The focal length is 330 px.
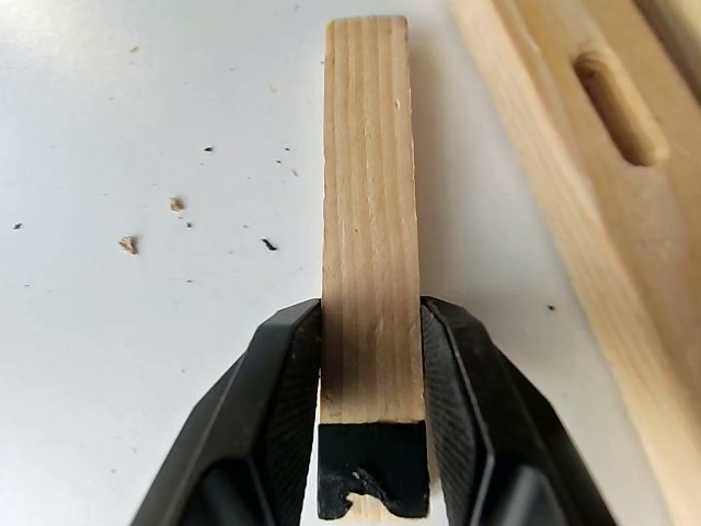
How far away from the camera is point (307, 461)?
0.08 m

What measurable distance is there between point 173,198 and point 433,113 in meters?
0.10

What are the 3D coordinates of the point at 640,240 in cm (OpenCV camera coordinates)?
(6.8, -1.1, 8.2)

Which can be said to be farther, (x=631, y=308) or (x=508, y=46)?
(x=508, y=46)

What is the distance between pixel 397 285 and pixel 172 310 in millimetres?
77

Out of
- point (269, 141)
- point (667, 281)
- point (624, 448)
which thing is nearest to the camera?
point (667, 281)

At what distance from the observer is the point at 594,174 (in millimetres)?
87

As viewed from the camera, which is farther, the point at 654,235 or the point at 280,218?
the point at 280,218

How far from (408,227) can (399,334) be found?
0.03 metres

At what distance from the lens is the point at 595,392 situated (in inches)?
4.04

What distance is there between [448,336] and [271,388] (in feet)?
0.12

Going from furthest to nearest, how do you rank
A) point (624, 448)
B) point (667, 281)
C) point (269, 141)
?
point (269, 141) → point (624, 448) → point (667, 281)

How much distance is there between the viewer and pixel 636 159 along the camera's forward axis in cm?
9.1

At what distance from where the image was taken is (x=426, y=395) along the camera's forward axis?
3.52 inches

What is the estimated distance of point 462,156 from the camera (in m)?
0.12

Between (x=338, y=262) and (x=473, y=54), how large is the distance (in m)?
0.09

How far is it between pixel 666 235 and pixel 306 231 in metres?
0.10

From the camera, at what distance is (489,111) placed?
0.12 metres

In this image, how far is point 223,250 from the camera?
0.12 m

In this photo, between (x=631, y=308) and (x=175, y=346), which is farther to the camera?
(x=175, y=346)

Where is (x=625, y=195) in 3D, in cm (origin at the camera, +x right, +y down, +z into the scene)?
(6.7, -2.3, 8.4)

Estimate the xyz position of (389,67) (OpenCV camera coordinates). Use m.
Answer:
(0.009, -0.071, 0.109)

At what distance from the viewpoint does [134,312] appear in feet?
0.37
